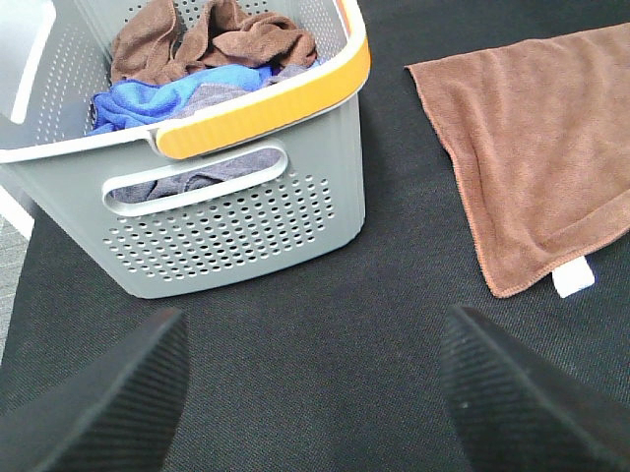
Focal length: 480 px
Any idea how far the grey basket at pixel [236, 226] is from the surface at [219, 59]?
(A) 17 inches (B) 10 inches (C) 27 inches
-> B
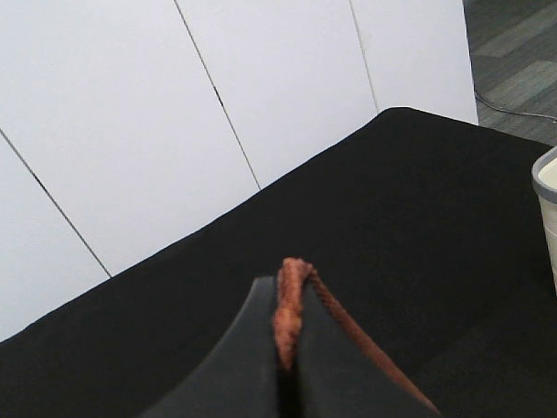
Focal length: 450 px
Any idea how far the basket at pixel [556, 228] is from the black worktop at pixel [409, 191]?
(A) 16 inches (B) 10 inches
-> A
